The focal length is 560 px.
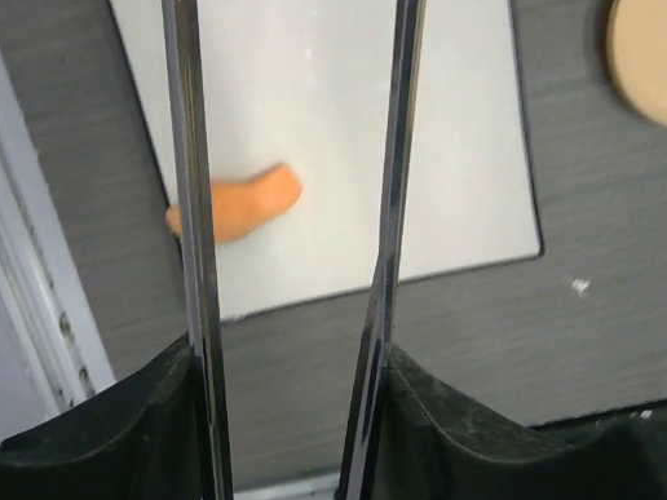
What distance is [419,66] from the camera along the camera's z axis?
0.320 metres

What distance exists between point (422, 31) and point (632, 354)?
26.4 centimetres

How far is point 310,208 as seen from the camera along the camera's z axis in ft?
1.116

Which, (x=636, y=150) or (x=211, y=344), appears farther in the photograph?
(x=636, y=150)

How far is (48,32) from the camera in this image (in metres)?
0.314

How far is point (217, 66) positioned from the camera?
31.3cm

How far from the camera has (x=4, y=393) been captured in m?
0.377

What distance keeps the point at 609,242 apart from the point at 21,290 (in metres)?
0.402

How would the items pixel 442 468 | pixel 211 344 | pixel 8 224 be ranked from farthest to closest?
pixel 8 224 → pixel 211 344 → pixel 442 468

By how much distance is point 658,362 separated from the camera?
0.401 metres

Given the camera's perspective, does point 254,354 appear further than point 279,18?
Yes

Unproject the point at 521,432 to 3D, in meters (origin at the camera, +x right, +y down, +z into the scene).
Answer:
(0.027, 0.026, 0.080)

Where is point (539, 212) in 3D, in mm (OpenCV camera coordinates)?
(130, -23, 365)

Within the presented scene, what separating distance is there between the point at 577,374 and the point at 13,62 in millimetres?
417

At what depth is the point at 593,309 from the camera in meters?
0.387

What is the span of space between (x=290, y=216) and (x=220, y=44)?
0.105m

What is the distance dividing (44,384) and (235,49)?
286 millimetres

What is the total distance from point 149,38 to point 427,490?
297 mm

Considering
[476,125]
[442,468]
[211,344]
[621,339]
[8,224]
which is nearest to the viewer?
[442,468]

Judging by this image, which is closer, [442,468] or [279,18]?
[442,468]

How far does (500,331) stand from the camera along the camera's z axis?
0.386m

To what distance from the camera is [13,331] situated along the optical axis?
395mm

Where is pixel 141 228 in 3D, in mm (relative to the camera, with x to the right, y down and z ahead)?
(-122, -14, 347)
